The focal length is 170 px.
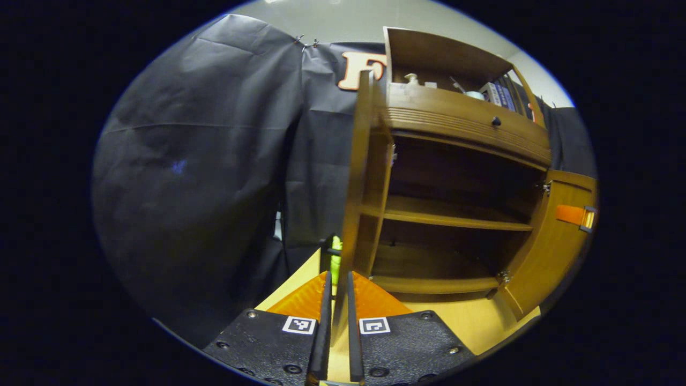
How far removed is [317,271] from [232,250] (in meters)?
0.344

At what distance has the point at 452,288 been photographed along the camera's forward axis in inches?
15.58

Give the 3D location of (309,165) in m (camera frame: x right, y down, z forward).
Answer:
(-0.140, -0.133, 0.700)

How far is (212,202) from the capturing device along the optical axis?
36.1 cm

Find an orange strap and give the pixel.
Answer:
[573,214]

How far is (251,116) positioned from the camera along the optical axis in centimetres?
42.1

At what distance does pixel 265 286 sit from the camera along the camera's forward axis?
2.019 ft

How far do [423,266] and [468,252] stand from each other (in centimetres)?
29.5

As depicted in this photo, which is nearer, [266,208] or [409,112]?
[409,112]

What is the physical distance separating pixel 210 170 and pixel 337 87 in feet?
2.404

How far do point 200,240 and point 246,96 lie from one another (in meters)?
0.496

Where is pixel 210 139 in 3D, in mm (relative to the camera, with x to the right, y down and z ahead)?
(-342, -159, 323)

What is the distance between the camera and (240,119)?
39.0 cm

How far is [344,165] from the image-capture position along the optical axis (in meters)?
0.739

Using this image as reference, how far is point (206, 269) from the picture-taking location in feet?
1.141

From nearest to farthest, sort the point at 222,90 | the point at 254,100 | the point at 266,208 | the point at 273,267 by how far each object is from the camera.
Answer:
the point at 222,90
the point at 254,100
the point at 266,208
the point at 273,267

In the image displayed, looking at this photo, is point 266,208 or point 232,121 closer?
point 232,121

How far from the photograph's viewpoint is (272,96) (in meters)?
0.477
